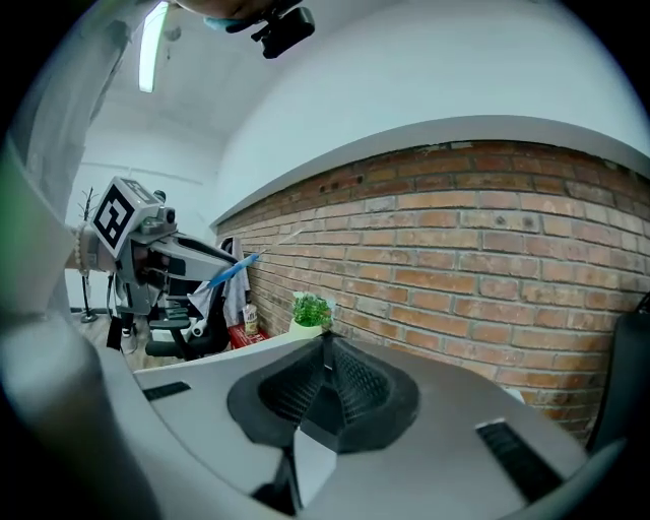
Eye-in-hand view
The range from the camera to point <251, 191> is 89.2 centimetres.
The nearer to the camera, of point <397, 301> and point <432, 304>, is point <432, 304>.
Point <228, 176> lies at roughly 140.4 centimetres from the camera.
